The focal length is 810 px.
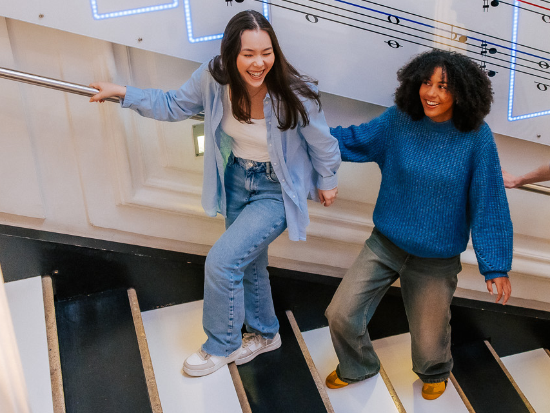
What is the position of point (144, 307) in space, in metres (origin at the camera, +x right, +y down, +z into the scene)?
(-0.48, 0.37, 3.05)

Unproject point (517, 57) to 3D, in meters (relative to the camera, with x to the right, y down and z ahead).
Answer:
(0.87, -0.54, 2.88)

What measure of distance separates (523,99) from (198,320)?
4.73 ft

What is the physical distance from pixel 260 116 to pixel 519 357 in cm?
177

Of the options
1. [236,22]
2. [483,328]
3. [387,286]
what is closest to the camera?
[236,22]

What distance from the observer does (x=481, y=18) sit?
279cm

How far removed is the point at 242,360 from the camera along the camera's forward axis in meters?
2.88

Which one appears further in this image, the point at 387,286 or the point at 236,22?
the point at 387,286

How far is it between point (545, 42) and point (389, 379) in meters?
1.38

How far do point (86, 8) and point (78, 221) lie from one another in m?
0.81

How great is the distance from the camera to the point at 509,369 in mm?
3466

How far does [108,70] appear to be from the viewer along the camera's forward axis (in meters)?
2.68

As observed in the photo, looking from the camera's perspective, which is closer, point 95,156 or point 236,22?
point 236,22

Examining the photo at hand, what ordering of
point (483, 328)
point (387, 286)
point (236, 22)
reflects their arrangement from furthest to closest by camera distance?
1. point (483, 328)
2. point (387, 286)
3. point (236, 22)

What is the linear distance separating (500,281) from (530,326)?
1.01 meters

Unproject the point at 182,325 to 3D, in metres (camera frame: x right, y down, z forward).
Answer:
(-0.33, 0.42, 2.96)

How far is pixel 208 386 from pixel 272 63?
42.1 inches

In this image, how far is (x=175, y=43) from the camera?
103 inches

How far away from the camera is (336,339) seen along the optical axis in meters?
2.89

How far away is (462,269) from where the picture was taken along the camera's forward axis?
3.32 meters

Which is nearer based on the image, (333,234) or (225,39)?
(225,39)

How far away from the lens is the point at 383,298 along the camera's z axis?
10.7 feet

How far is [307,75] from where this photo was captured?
9.06 feet
